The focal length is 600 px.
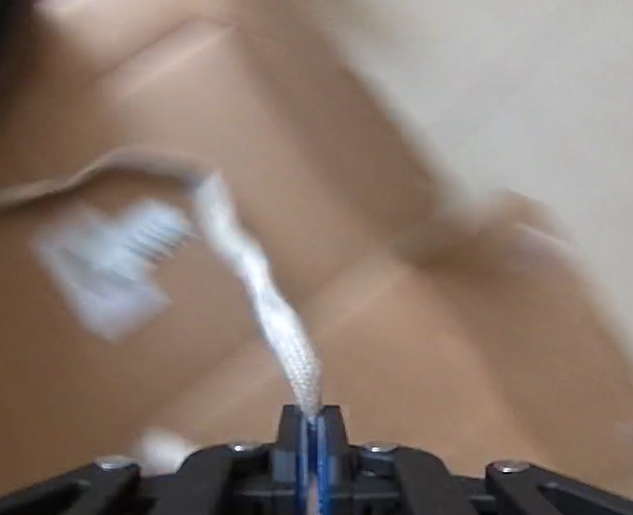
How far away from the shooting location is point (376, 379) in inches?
9.27

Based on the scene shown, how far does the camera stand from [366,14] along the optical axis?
0.259m

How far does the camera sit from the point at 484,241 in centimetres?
22.0

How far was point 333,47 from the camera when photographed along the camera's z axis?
7.76 inches

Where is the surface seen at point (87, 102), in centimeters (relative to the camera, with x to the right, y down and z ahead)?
(-9.3, -6.3, 22.7)

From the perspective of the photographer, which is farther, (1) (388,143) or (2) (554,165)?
(2) (554,165)

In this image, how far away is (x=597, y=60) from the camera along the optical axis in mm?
285

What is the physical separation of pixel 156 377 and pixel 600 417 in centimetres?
18.1

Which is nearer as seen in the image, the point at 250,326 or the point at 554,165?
the point at 250,326

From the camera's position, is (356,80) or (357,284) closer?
(356,80)

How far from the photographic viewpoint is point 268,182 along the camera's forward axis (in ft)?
0.779

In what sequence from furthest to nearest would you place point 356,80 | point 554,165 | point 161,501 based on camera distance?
point 554,165
point 356,80
point 161,501

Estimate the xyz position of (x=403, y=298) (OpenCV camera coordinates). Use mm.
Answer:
(35, 17, 242)

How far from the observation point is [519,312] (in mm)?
225

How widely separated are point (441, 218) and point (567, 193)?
0.087 m

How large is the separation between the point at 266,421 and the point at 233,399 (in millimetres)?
15

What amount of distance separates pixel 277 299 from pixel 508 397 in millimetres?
108

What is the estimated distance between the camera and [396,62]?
25.9cm

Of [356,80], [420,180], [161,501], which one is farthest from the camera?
[420,180]

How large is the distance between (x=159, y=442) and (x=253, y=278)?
73mm

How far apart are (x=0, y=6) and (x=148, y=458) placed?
19.3 centimetres

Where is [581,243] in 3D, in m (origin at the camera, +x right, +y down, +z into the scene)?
(0.127, -0.007, 0.269)

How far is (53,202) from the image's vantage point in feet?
0.720
